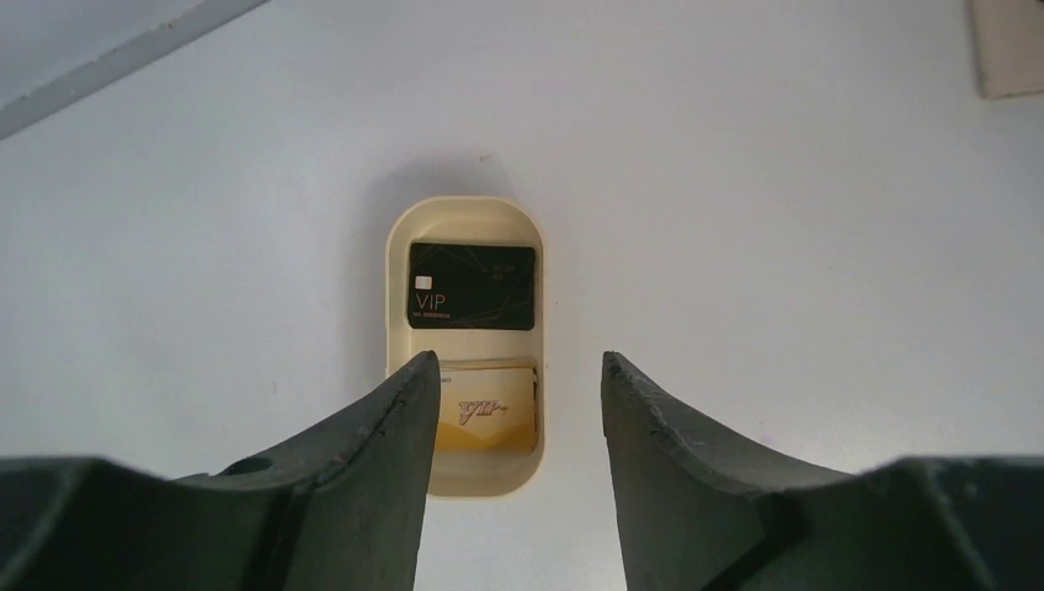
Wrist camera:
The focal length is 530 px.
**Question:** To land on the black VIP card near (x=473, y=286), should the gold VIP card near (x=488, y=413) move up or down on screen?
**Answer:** Up.

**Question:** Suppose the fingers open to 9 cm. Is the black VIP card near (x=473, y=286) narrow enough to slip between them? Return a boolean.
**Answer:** True

